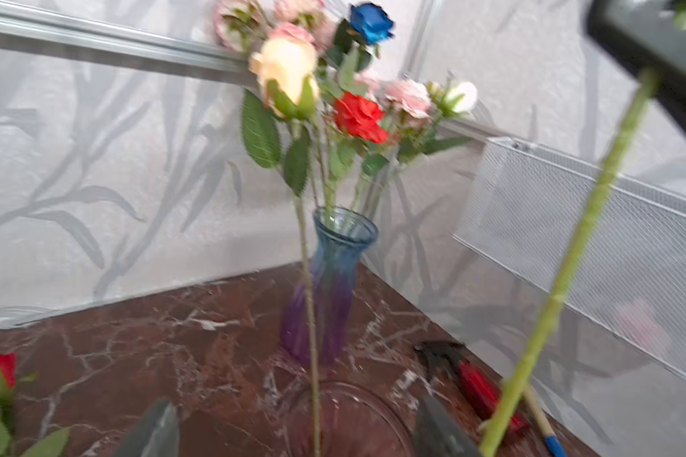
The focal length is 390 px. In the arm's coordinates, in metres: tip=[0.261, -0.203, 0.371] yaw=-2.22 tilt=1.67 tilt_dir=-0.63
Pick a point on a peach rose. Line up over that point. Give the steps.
Peach rose: at (285, 70)
Going straight down, the gripper lands: below the image
Gap right in the image ≈ -0.017 m
Gap up in the image ≈ 0.223 m
Image right, in the arm's axes = (cos(yaw), sin(yaw)) = (cos(-2.22), sin(-2.22)) = (-0.605, -0.797)
Image up, in the arm's axes = (-sin(yaw), cos(yaw)) = (0.797, -0.605)
Move = gap right · image right + gap up · image up = -0.017 · (-0.605, -0.797) + 0.223 · (0.797, -0.605) = (0.188, -0.121) m
Target = tip + move = (0.261, -0.203) + (0.188, -0.121) = (0.449, -0.324) m
Distance to move = √(0.188² + (-0.121)²) = 0.224 m
Lined up before the move (within 0.02 m)? 0.224 ≥ 0.02, so no
